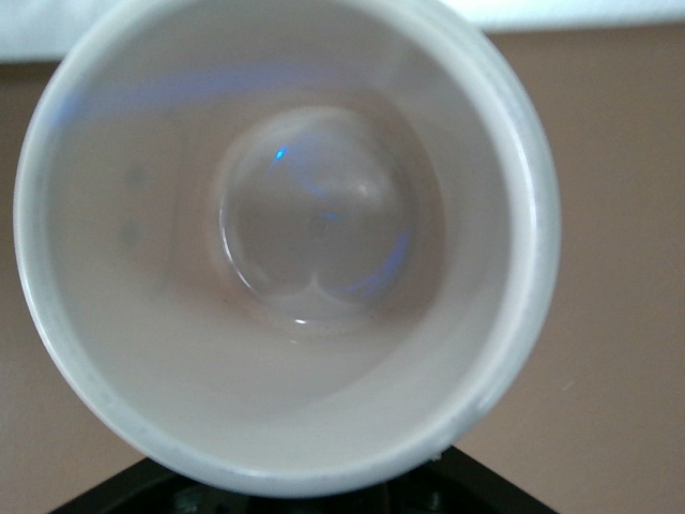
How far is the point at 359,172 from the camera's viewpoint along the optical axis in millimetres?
157

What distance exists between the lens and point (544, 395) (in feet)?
0.577

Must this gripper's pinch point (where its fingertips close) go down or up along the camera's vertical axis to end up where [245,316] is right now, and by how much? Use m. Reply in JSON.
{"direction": "up", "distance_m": 0.039}

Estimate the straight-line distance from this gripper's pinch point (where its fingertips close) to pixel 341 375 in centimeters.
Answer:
5.1

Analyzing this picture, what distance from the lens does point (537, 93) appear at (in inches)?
6.70

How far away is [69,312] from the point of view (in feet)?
0.245

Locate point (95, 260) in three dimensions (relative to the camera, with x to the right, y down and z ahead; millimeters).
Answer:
(-52, 0, 85)

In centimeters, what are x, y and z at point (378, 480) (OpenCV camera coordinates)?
(0.6, 4.2, 7.8)

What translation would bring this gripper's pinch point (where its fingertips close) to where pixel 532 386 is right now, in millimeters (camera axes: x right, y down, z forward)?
(91, -5, 12)

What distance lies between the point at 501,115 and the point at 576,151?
119 mm

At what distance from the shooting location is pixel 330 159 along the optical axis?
157 millimetres

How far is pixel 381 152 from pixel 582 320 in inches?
4.37

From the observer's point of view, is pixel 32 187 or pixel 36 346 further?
pixel 36 346

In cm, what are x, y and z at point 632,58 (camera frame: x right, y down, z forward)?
(11.8, -8.2, 16.9)

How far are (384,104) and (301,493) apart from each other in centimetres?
10.5

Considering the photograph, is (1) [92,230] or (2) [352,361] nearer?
(1) [92,230]

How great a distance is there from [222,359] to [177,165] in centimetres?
5.6

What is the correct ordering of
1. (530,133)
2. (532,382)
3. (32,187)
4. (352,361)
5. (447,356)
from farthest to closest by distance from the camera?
(532,382), (530,133), (352,361), (447,356), (32,187)

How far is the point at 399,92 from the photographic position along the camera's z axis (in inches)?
4.05

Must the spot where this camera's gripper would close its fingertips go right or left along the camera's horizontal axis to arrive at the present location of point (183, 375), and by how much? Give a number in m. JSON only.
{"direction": "left", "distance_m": 0.026}

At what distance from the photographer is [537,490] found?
178 millimetres

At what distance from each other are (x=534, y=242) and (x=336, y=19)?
2.22 inches

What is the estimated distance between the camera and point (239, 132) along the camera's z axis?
0.469 ft

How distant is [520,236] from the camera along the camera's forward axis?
79 mm

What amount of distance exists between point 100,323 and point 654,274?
0.658 feet

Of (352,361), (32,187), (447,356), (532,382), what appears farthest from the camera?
(532,382)

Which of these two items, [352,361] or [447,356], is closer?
[447,356]
